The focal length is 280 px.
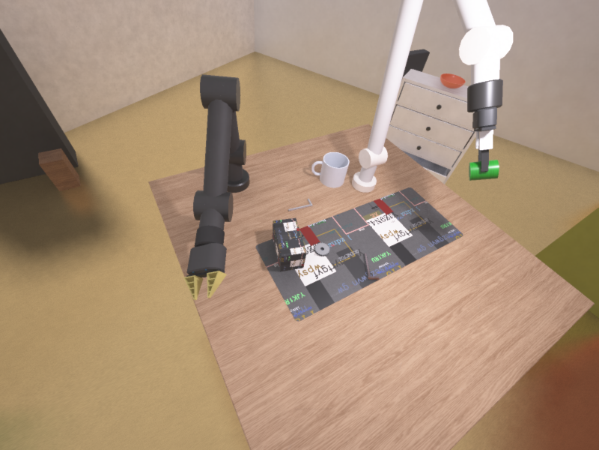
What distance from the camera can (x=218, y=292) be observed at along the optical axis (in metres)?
0.71

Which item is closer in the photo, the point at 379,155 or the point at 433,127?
the point at 379,155

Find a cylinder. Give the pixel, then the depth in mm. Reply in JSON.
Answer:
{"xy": [483, 175], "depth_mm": 609}

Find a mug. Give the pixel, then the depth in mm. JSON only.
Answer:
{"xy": [331, 173], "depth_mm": 962}

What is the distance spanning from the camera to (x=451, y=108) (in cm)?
167.7

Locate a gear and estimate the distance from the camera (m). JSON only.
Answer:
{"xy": [322, 247], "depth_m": 0.823}

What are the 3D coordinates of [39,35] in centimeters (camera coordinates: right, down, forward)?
(-172.5, -125.3, 185.9)

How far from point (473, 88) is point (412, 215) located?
0.46m

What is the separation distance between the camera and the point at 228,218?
0.69m

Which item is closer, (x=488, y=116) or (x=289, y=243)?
(x=488, y=116)

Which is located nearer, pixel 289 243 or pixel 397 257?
pixel 289 243

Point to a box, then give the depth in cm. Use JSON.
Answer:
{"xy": [288, 244], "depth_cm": 73.4}

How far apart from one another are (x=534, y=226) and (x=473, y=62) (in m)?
2.06

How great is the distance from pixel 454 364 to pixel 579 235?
1.52m

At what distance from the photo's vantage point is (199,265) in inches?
24.08

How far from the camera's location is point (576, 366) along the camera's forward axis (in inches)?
56.17

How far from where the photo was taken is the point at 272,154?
1.10 metres

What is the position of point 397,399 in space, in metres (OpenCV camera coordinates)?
(0.210, 0.370, 0.597)

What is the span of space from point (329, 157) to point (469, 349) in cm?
70.5

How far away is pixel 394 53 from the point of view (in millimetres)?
711

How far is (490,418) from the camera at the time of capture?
1241 millimetres
